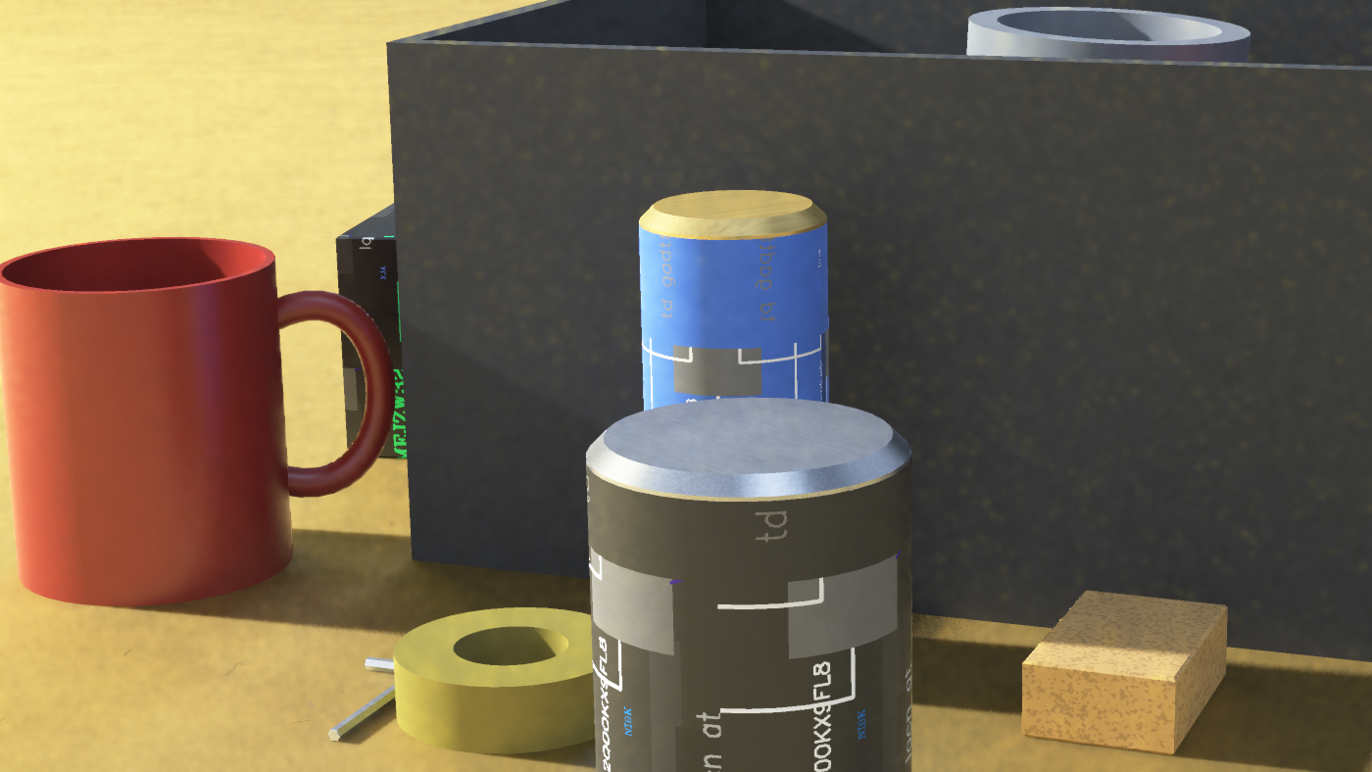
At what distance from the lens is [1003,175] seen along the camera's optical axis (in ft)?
2.578

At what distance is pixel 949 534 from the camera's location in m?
0.819

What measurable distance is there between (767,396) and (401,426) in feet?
0.939

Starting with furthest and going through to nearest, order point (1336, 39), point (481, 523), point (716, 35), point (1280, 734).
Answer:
point (716, 35), point (1336, 39), point (481, 523), point (1280, 734)

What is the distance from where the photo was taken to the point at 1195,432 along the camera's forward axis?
0.783 meters

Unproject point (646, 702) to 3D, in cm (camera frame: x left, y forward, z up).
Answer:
(0.9, 60.4, -7.1)

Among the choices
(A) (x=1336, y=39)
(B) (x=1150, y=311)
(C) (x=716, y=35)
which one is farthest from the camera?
(C) (x=716, y=35)

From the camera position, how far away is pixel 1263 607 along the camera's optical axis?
78.8 centimetres

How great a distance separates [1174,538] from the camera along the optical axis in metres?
0.793

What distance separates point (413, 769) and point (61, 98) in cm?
134.6

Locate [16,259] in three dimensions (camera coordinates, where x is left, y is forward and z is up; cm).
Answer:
(21.8, 88.3, 4.1)

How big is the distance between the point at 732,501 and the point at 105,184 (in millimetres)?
1094

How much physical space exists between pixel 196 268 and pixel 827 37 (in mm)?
283

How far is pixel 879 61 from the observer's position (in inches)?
31.16

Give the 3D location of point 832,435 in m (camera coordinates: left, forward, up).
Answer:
(-0.033, 0.615, -0.011)

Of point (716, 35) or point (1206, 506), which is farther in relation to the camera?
point (716, 35)

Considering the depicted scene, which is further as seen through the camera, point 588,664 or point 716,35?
point 716,35

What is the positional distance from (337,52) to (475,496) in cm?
136.8

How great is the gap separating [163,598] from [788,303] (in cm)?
23.6

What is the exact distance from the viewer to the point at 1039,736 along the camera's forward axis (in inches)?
28.66

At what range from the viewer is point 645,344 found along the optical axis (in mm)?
768

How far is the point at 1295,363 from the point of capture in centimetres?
76.7
